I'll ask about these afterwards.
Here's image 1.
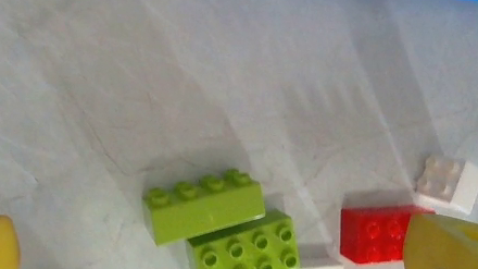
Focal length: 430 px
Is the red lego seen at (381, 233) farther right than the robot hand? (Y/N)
Y.
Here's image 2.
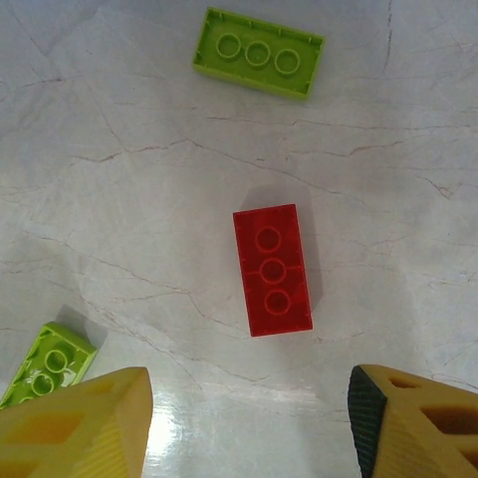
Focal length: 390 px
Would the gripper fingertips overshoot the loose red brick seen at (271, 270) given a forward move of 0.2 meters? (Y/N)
Y.
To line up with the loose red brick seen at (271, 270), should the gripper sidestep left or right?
right
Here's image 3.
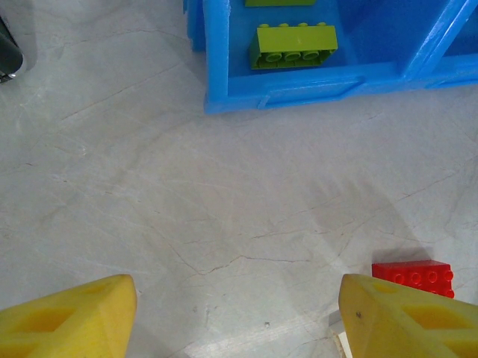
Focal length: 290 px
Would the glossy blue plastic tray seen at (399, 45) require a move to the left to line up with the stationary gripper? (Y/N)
Y.
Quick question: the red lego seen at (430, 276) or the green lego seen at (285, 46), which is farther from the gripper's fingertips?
red lego
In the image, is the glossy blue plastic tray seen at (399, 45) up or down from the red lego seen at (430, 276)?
up
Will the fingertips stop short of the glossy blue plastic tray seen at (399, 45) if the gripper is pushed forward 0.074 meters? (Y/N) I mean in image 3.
Y.
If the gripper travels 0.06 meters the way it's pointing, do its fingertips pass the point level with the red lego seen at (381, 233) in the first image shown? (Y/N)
N.
